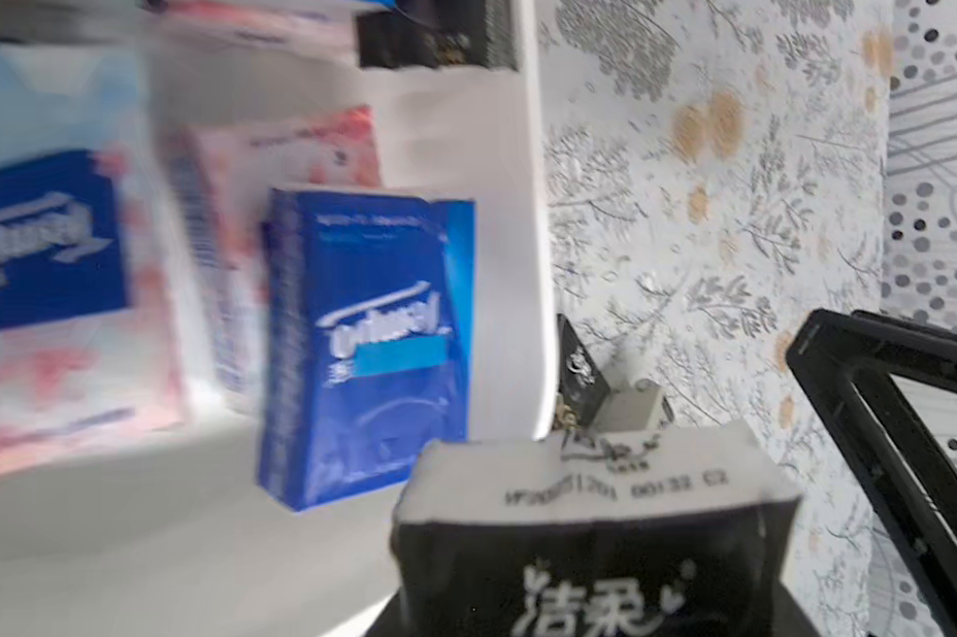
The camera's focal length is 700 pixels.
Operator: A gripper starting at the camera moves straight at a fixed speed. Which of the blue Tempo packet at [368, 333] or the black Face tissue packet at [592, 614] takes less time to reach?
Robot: the black Face tissue packet
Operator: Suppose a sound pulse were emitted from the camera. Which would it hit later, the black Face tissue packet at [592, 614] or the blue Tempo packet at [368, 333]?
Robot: the blue Tempo packet
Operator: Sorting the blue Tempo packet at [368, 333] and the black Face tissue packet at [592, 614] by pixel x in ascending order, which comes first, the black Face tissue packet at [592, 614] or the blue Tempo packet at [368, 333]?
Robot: the blue Tempo packet
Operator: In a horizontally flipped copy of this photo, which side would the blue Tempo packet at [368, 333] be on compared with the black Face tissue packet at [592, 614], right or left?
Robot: right
